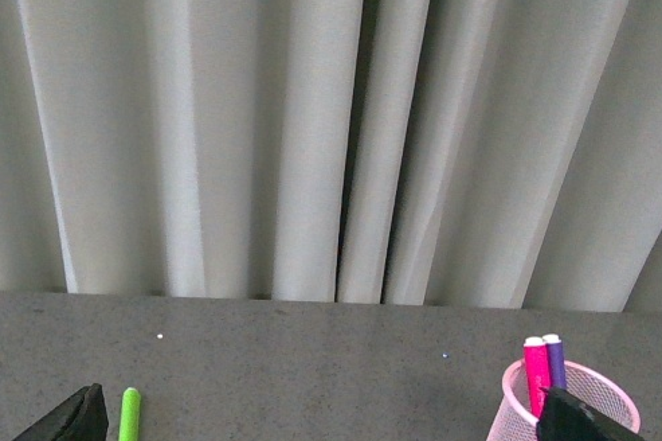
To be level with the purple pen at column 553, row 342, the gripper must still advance 0.228 meters.
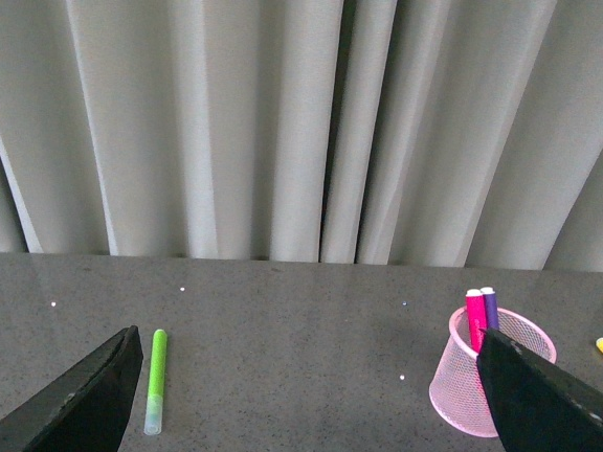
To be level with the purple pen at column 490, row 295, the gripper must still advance 0.223 meters.
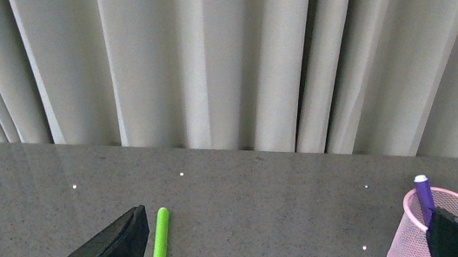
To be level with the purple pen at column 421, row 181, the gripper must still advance 0.247 meters.
